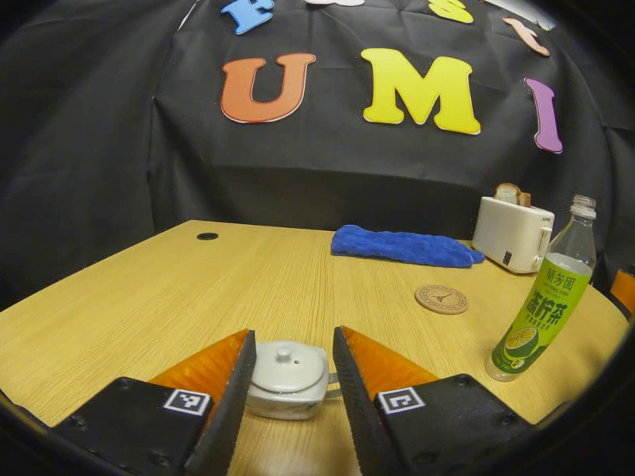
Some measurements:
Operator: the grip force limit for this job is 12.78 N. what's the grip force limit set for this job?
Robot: the grip force limit is 12.78 N.
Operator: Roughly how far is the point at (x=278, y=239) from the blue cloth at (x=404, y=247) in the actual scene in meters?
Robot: 0.303
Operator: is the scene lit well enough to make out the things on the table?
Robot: yes, it's well lit
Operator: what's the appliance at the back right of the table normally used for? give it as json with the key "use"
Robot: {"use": "toasting bread"}
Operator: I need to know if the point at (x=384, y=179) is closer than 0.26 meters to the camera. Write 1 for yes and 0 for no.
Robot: 0
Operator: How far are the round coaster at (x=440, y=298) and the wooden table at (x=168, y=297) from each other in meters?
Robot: 0.399
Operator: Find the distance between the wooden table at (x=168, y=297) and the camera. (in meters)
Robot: 0.292
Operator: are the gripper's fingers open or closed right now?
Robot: open
